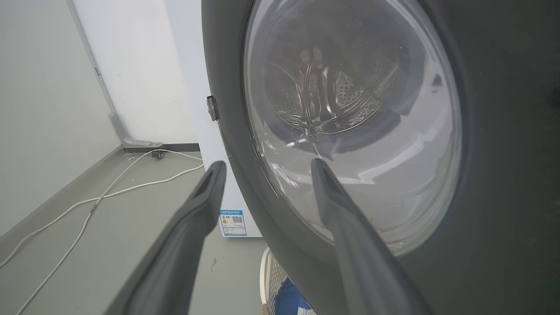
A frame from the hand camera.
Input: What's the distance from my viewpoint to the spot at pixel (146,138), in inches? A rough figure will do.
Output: Its depth is about 46 inches.
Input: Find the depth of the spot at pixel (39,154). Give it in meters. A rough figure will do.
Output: 0.74 meters or so.
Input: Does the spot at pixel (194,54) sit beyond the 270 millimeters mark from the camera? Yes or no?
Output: Yes.
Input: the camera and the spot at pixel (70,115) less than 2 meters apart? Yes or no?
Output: Yes.
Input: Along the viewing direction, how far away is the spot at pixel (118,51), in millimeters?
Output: Approximately 945 millimeters.
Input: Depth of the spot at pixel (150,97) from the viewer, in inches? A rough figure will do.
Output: It's 41 inches away.
